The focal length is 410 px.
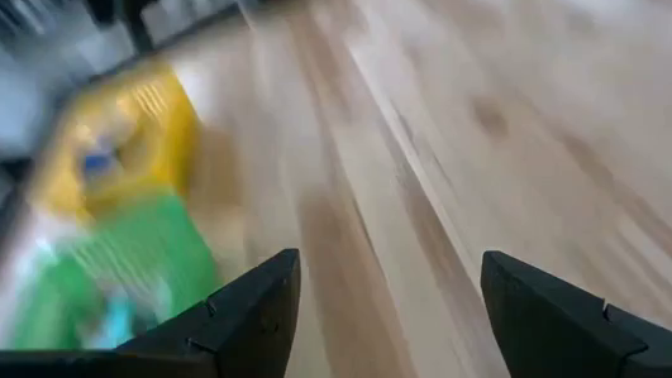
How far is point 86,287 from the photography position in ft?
0.982

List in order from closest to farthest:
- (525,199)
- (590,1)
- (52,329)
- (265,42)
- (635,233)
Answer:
(635,233) → (525,199) → (52,329) → (590,1) → (265,42)

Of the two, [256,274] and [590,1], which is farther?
[590,1]

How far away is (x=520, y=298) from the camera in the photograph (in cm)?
8.2

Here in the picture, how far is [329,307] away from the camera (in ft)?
0.794

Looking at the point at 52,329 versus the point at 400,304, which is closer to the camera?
the point at 400,304

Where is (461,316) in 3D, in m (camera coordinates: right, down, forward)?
(0.065, 0.066, 0.206)

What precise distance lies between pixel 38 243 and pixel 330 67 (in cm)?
34.1

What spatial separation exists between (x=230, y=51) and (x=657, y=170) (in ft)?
1.626

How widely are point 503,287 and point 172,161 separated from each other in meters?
0.320

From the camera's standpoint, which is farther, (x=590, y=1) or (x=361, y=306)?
(x=590, y=1)

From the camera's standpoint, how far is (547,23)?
336 mm

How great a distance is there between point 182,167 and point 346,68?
0.182 meters

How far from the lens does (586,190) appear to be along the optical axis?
0.224 metres

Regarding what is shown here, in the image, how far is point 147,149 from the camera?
37.1 cm

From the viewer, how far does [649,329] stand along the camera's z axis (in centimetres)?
6.1

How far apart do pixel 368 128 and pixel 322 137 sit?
0.043 metres

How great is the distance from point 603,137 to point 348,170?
0.171 meters

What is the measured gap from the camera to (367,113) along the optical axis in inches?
13.84

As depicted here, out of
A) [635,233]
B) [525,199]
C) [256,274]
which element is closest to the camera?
[256,274]

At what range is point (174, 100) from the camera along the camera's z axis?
400mm

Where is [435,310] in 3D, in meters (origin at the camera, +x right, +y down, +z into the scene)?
(0.054, 0.065, 0.215)

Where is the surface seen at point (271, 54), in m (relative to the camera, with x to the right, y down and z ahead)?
(-0.076, -0.160, 0.501)
